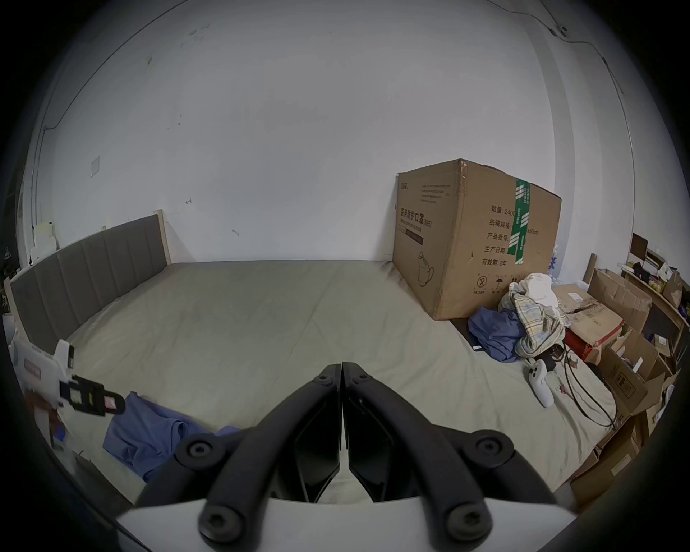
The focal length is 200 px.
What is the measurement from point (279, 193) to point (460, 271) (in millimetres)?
953

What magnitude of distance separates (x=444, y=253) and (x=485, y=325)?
255 mm

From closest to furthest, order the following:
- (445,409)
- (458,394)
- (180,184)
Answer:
1. (445,409)
2. (458,394)
3. (180,184)

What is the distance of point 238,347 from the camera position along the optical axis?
472mm

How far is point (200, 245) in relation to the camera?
1092 mm

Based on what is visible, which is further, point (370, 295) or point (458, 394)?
point (370, 295)

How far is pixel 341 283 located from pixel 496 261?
602mm

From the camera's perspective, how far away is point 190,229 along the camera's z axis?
1.047 m

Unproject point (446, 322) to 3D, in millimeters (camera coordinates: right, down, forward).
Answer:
(329, 150, 605)

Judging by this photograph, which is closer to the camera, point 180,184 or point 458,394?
point 458,394

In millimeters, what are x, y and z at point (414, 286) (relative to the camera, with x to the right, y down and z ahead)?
(286, 40, 807)

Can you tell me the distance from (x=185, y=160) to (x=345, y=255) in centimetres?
120.1

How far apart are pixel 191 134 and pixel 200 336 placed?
1.216 metres

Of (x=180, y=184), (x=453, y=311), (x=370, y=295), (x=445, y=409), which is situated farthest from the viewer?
(x=180, y=184)

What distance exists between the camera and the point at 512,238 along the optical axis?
511mm

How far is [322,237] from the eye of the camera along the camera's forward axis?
1124 mm

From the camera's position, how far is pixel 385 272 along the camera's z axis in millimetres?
989

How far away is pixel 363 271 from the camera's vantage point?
1.001 meters

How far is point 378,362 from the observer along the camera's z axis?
45.3cm

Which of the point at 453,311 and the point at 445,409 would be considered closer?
the point at 445,409

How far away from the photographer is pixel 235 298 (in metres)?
0.706

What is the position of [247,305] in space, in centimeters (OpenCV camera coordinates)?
(-34.4, 10.2, 66.2)

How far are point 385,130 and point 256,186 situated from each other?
771 mm
